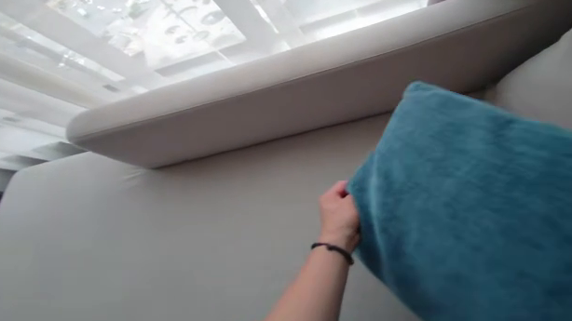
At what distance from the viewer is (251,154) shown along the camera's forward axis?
0.90m

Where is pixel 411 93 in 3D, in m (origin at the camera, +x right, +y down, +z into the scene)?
(0.184, -0.127, 0.409)

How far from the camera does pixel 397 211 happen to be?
390mm

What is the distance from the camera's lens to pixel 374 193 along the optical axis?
0.42m

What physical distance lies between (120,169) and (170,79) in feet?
1.34

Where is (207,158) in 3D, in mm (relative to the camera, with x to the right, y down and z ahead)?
(-229, -17, 929)

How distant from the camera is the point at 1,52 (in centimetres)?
61.8

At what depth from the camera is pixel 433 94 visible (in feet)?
1.27

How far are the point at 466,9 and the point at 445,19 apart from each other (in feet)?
0.15

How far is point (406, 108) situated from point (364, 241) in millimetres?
244

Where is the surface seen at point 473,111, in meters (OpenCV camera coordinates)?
(0.232, -0.079, 0.349)

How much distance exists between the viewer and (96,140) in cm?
80.0

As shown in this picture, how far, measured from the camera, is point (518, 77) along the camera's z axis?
51.4 cm

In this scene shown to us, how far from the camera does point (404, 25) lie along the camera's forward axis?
1.647 ft

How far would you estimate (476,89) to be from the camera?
70.1 cm
